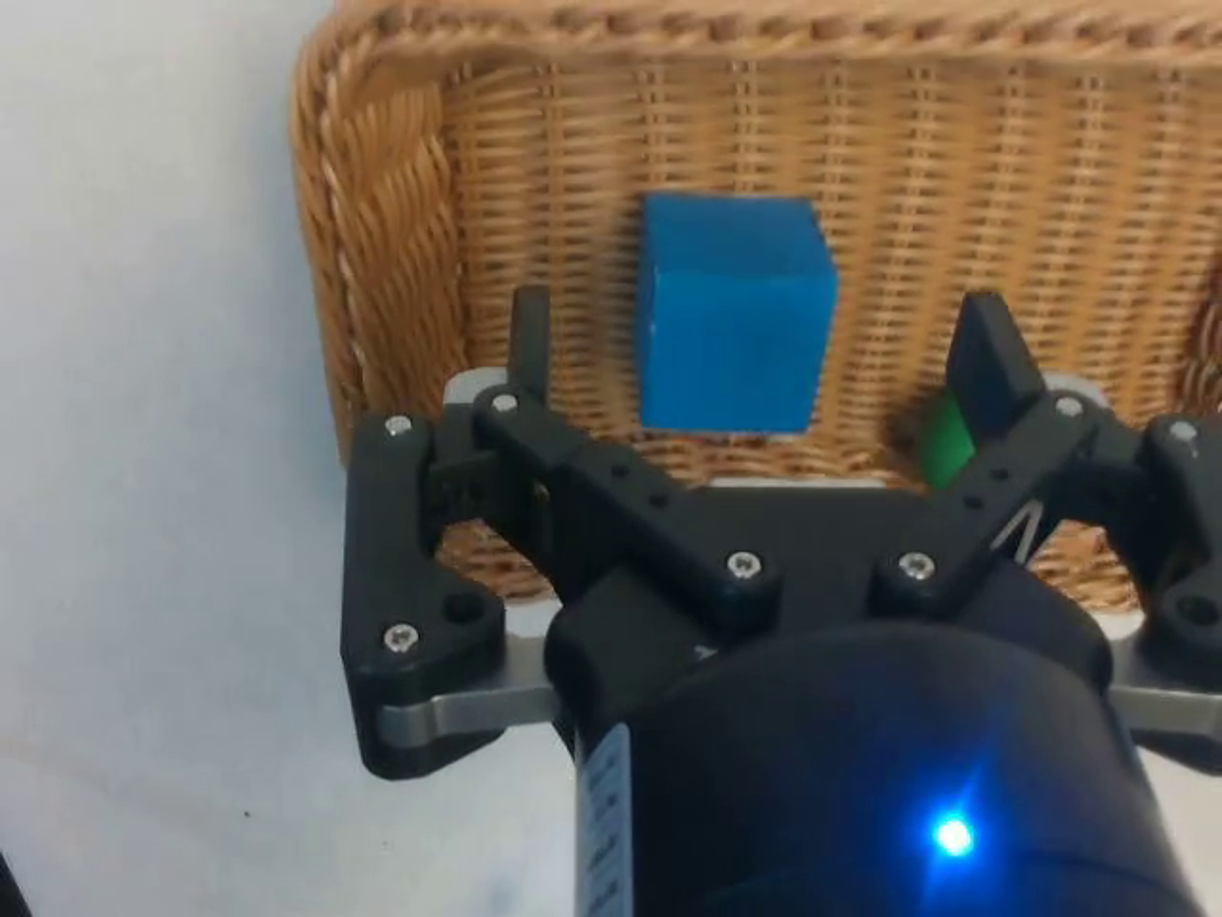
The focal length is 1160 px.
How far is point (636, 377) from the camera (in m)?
0.380
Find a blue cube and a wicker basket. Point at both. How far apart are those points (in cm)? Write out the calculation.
Blue cube: pixel (736, 295), depth: about 29.9 cm
Wicker basket: pixel (1024, 151), depth: about 34.2 cm
Offset in the image plane: about 10.0 cm
Depth offset = 34.2 - 29.9 = 4.3 cm
Distance = sqrt(offset in the image plane^2 + depth offset^2) = sqrt(10.0^2 + 4.3^2) = 10.9 cm
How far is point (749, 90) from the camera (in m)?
0.327
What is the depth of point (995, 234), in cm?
35.4
